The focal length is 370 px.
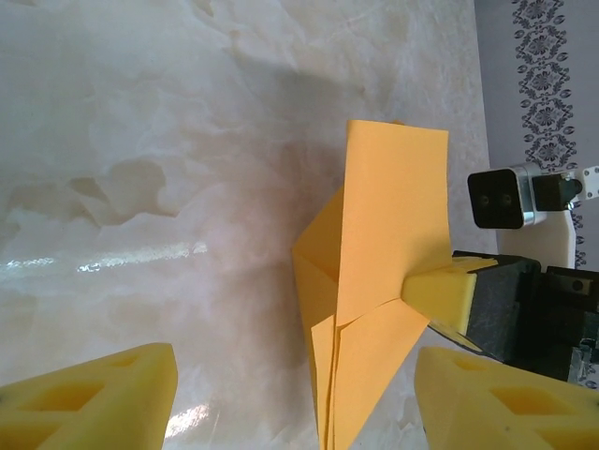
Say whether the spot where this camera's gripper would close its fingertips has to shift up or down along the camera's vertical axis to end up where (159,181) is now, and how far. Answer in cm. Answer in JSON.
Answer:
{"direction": "up", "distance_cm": 5.5}

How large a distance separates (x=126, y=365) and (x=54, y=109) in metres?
0.109

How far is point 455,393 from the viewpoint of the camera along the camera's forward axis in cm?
7.2

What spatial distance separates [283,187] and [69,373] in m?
0.168

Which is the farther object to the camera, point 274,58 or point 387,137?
point 274,58

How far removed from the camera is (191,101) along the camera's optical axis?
182 mm

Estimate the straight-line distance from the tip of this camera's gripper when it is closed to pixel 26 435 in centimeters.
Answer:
5.6

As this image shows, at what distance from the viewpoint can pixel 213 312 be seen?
18.5 cm

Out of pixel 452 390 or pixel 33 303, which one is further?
pixel 33 303

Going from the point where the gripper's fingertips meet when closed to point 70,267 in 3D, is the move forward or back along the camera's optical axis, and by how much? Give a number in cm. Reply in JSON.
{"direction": "forward", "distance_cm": 4.5}

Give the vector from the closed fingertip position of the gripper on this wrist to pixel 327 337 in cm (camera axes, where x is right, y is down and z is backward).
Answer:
(1.5, 1.8, -8.4)

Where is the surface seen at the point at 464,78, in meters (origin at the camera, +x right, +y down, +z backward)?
(0.244, -0.213, -0.520)

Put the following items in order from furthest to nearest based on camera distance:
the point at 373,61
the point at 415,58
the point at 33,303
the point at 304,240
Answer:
the point at 415,58 > the point at 373,61 > the point at 304,240 > the point at 33,303

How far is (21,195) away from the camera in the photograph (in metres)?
0.128

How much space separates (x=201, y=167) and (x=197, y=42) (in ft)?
0.210

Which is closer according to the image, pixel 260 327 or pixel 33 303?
pixel 33 303

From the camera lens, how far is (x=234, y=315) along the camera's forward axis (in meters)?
0.194

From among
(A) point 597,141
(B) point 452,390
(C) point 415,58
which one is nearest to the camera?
(B) point 452,390

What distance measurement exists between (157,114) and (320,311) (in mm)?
123

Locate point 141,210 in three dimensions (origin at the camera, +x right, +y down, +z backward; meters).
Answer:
(-0.066, -0.008, -0.161)

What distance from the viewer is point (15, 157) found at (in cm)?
12.7

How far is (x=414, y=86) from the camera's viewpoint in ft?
1.264

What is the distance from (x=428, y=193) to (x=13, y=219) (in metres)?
0.193

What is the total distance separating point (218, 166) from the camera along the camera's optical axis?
0.192 meters

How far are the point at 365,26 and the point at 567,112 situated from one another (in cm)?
47.2

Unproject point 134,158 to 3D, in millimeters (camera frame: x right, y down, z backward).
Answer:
(-69, -30, -159)

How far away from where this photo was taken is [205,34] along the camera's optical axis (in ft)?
0.624
